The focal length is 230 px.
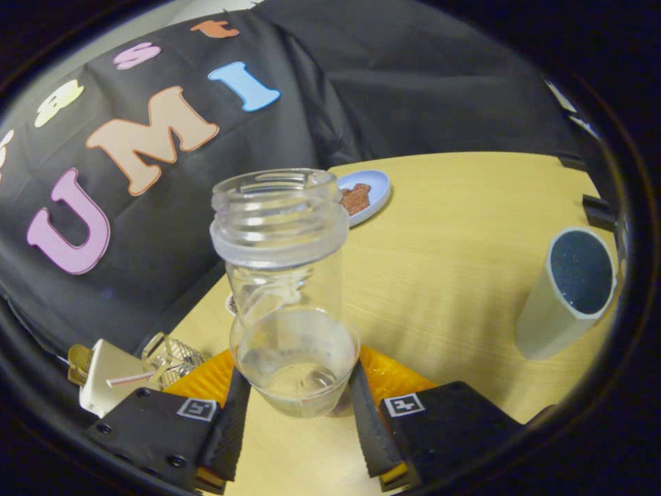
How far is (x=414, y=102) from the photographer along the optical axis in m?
0.728

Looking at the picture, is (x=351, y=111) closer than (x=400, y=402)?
No

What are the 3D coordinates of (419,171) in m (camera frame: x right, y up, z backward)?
(0.216, 0.208, -0.491)

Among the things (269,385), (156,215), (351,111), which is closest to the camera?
(269,385)

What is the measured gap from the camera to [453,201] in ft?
1.177

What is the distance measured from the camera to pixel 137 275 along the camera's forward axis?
0.434 meters

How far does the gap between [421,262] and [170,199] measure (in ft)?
1.953

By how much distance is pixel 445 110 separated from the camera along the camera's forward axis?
672 millimetres

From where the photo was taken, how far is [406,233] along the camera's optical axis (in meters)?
0.347

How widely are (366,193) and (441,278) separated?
0.285 meters

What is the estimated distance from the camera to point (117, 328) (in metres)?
0.385

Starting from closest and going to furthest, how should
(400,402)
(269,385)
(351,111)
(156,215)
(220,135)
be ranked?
(400,402) < (269,385) < (156,215) < (220,135) < (351,111)

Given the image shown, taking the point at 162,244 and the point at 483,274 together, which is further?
the point at 162,244

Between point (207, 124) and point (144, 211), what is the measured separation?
349 millimetres

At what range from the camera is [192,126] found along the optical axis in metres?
0.483

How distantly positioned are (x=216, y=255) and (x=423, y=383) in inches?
24.52

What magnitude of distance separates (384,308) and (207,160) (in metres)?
0.615

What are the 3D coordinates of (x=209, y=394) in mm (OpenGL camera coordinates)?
(-52, -76, -70)

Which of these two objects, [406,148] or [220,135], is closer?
[220,135]

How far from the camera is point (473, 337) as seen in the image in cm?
18.1

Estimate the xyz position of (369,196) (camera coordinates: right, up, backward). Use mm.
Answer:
(84, 124, -461)

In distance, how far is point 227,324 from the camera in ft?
1.090
